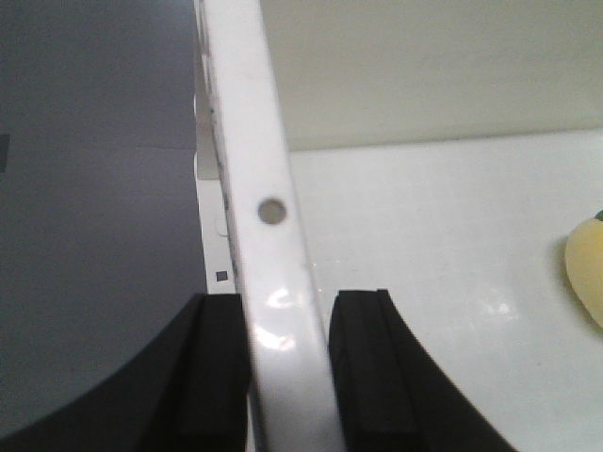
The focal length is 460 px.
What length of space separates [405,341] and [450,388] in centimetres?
1.3

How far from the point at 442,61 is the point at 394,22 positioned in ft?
0.191

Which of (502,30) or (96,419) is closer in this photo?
(96,419)

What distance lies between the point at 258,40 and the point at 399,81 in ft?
0.639

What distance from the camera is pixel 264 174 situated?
0.104 m

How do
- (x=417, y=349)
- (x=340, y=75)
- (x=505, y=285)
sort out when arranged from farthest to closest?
(x=505, y=285), (x=340, y=75), (x=417, y=349)

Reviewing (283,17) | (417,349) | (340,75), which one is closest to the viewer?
(417,349)

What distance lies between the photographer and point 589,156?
1.324 feet

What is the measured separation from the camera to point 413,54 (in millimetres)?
267

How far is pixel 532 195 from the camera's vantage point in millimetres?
383

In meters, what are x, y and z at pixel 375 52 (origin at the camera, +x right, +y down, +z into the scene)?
(0.048, -0.085, 0.259)

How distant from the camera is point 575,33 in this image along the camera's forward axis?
0.279 m

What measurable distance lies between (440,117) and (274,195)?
0.910 ft

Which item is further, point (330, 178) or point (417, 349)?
point (330, 178)

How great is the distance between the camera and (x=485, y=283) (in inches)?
13.71

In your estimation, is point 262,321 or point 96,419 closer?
point 96,419

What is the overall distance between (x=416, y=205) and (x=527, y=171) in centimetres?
10.8

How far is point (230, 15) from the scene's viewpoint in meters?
0.118

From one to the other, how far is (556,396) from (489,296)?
0.080 meters

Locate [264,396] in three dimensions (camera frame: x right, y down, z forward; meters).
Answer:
(-0.005, 0.036, 0.088)

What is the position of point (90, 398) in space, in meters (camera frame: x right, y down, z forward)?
(-0.030, 0.030, 0.072)

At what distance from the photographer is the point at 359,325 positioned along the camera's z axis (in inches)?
3.63

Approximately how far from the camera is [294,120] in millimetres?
317
